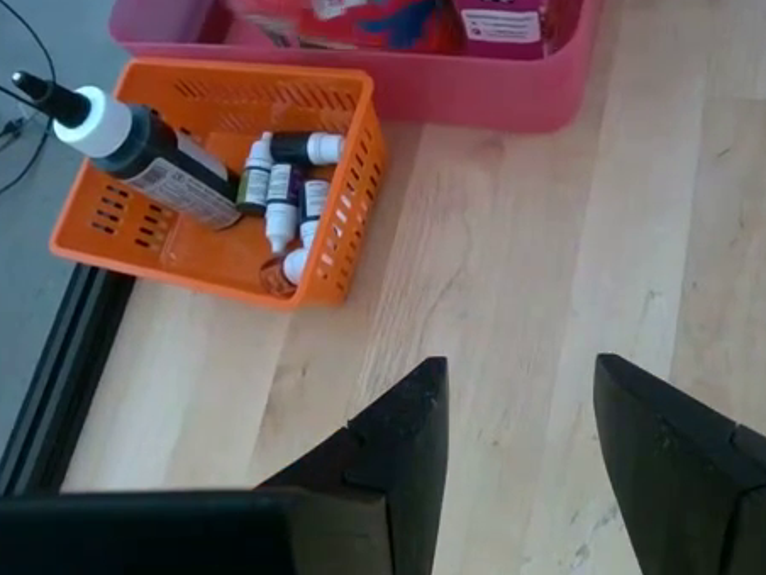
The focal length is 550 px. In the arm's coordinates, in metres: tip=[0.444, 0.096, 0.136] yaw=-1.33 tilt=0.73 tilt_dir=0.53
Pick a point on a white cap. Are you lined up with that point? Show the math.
White cap: pixel (95, 138)
Where the gripper would land if lowered straight down: (573, 429)
Error right in the image ≈ -0.183 m
Error up in the image ≈ 0.115 m
Image right, in the arm's axes = (cos(yaw), sin(yaw)) = (cos(-1.33), sin(-1.33)) = (0.238, -0.971)
Image up, in the arm's axes = (-sin(yaw), cos(yaw)) = (0.971, 0.238)
Move = error right × image right + error up × image up = -0.183 × (0.238, -0.971) + 0.115 × (0.971, 0.238) = (0.068, 0.205) m
New position = tip + move = (0.444, 0.096) + (0.068, 0.205) = (0.512, 0.301) m
Length of the move = √(0.068² + 0.205²) = 0.216 m
Lined up (within 0.02 m)? 0.216 ≥ 0.02, so no
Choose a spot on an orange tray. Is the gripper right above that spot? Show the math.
Orange tray: pixel (222, 100)
Where the gripper would land if lowered straight down: (573, 429)
Error right in the image ≈ -0.173 m
Error up in the image ≈ 0.173 m
Image right, in the arm's axes = (cos(yaw), sin(yaw)) = (cos(-1.33), sin(-1.33)) = (0.238, -0.971)
Image up, in the arm's axes = (-sin(yaw), cos(yaw)) = (0.971, 0.238)
Move = error right × image right + error up × image up = -0.173 × (0.238, -0.971) + 0.173 × (0.971, 0.238) = (0.127, 0.209) m
New position = tip + move = (0.444, 0.096) + (0.127, 0.209) = (0.571, 0.305) m
Length of the move = √(0.127² + 0.209²) = 0.245 m
Lined up (within 0.02 m)? 0.245 ≥ 0.02, so no
